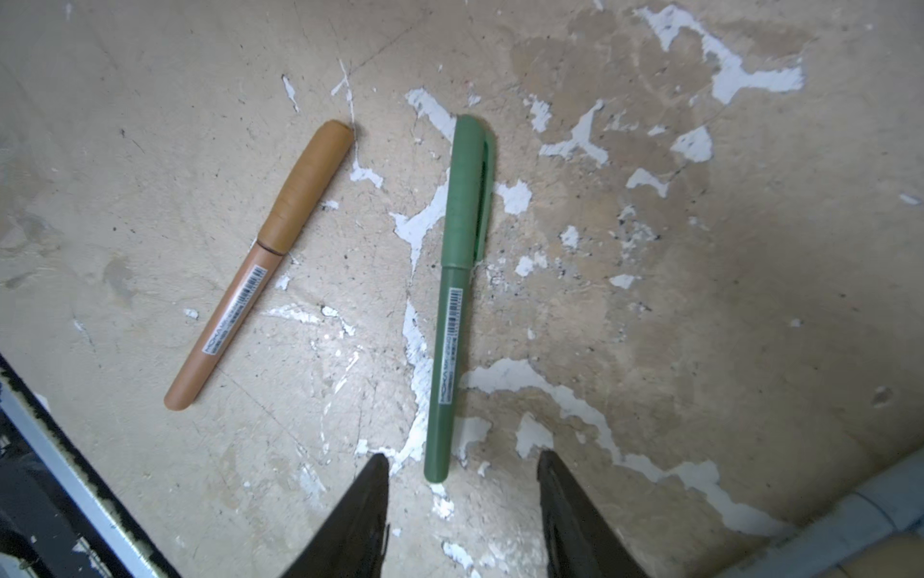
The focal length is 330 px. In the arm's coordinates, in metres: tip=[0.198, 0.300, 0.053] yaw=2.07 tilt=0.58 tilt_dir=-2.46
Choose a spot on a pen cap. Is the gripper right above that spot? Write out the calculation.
Pen cap: pixel (332, 141)
Spot straight below the gripper: (469, 426)
Error right in the picture ≈ -0.055 m
Error up in the picture ≈ 0.111 m
Picture right, in the arm's axes = (cos(yaw), sin(yaw)) = (cos(2.07), sin(2.07)) = (-0.479, 0.878)
Picture up, in the arm's axes = (-sin(yaw), cos(yaw)) = (-0.878, -0.479)
Move = error right × picture right + error up × picture up = -0.055 × (-0.479, 0.878) + 0.111 × (-0.878, -0.479) = (-0.071, -0.101) m
Target = tip + move = (0.198, 0.300) + (-0.071, -0.101) = (0.127, 0.199) m
Length of the move = √((-0.071)² + (-0.101)²) = 0.123 m
Lined up (within 0.02 m)? 0.123 ≥ 0.02, so no
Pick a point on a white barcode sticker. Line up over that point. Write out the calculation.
White barcode sticker: pixel (245, 294)
Spot straight below the gripper: (469, 426)
Error right in the picture ≈ -0.094 m
Error up in the picture ≈ 0.053 m
Picture right, in the arm's axes = (cos(yaw), sin(yaw)) = (cos(2.07), sin(2.07)) = (-0.479, 0.878)
Picture up, in the arm's axes = (-sin(yaw), cos(yaw)) = (-0.878, -0.479)
Move = error right × picture right + error up × picture up = -0.094 × (-0.479, 0.878) + 0.053 × (-0.878, -0.479) = (-0.002, -0.108) m
Target = tip + move = (0.198, 0.300) + (-0.002, -0.108) = (0.196, 0.192) m
Length of the move = √((-0.002)² + (-0.108)²) = 0.108 m
Lined up to begin with (within 0.02 m)? 0.108 ≥ 0.02, so no
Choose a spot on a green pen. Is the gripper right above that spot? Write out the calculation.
Green pen: pixel (473, 141)
Spot straight below the gripper: (469, 426)
Error right in the picture ≈ 0.004 m
Error up in the picture ≈ 0.108 m
Picture right, in the arm's axes = (cos(yaw), sin(yaw)) = (cos(2.07), sin(2.07)) = (-0.479, 0.878)
Picture up, in the arm's axes = (-sin(yaw), cos(yaw)) = (-0.878, -0.479)
Move = error right × picture right + error up × picture up = 0.004 × (-0.479, 0.878) + 0.108 × (-0.878, -0.479) = (-0.097, -0.048) m
Target = tip + move = (0.198, 0.300) + (-0.097, -0.048) = (0.101, 0.252) m
Length of the move = √((-0.097)² + (-0.048)²) = 0.108 m
Lined up (within 0.02 m)? 0.108 ≥ 0.02, so no
